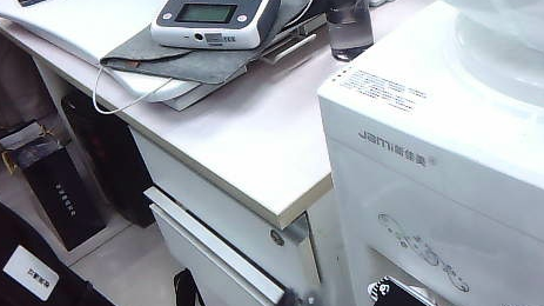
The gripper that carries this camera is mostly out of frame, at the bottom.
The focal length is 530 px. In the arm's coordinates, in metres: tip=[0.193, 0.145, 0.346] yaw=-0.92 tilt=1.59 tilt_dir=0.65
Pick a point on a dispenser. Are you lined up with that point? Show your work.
Dispenser: pixel (492, 158)
Where the gripper would land if lowered straight down: below the picture
Error right in the picture ≈ 0.071 m
Error up in the picture ≈ 0.191 m
Picture right, in the arm's axes = (cos(yaw), sin(yaw)) = (cos(-0.92), sin(-0.92)) = (0.606, -0.796)
Picture up, in the arm's axes = (-sin(yaw), cos(yaw)) = (0.796, 0.606)
Move = error right * picture right + error up * picture up = 0.071 * (0.606, -0.796) + 0.191 * (0.796, 0.606) = (0.195, 0.059) m
Target = tip + move = (0.193, 0.145) + (0.195, 0.059) = (0.388, 0.204) m
Distance to move = sqrt(0.195^2 + 0.059^2) = 0.204 m
Lined up (within 0.02 m)? 0.204 >= 0.02, so no
